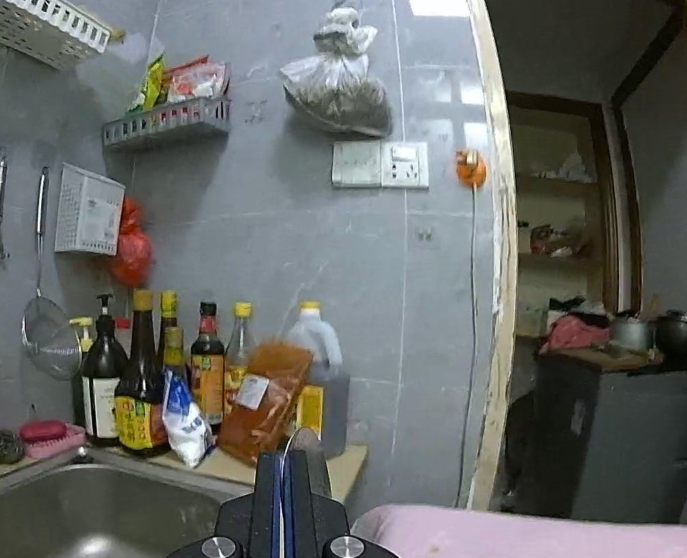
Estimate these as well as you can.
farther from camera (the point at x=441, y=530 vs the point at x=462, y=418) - The point at x=462, y=418
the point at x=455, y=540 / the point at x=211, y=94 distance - 81.9cm
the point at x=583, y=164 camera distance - 186.4cm
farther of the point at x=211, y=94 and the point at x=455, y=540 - The point at x=211, y=94
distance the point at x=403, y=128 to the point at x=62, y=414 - 82.1cm
